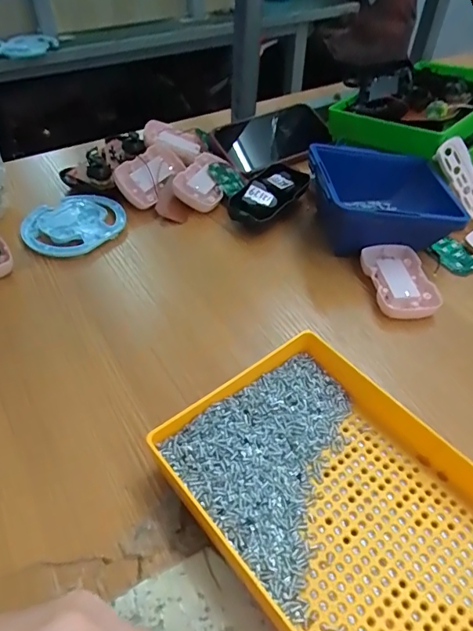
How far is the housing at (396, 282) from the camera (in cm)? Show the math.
Edges: (384, 244), (417, 319)
Actual span ≈ 7.8 cm
Apparent span = sqrt((417 - 384)^2 + (319 - 244)^2) = 82 px
Focal length ≈ 460 px
Depth = focal length * actual span / apparent span = 460 * 7.8 / 82 = 43.8 cm
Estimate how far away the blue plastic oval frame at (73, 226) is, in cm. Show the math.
Edges: (24, 244), (123, 208)
Actual span ≈ 11.3 cm
Apparent span = sqrt((123 - 24)^2 + (244 - 208)^2) = 105 px
Depth = focal length * actual span / apparent span = 460 * 11.3 / 105 = 49.5 cm
